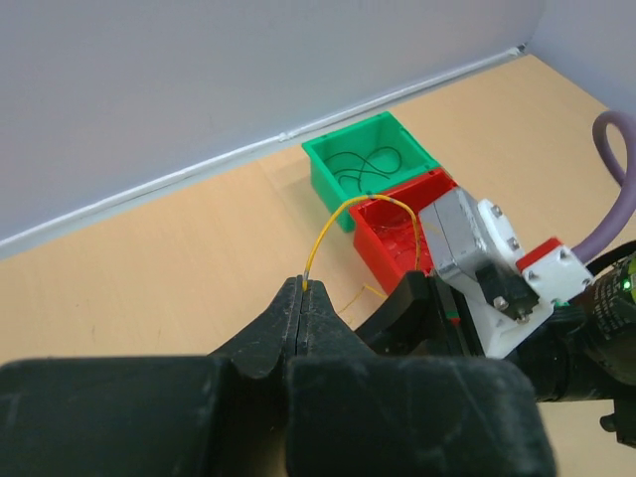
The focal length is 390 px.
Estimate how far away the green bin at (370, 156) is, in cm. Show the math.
Actual size ≈ 16.6 cm
Opposite edges: (311, 180), (413, 138)
Size in pixels = √((413 − 311)² + (180 − 138)²) = 110 px
Depth = focal length × actual size / size in pixels = 390 × 16.6 / 110 = 58.9 cm
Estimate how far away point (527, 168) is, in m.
0.601
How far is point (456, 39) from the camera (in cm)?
67.7
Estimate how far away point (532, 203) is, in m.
0.565
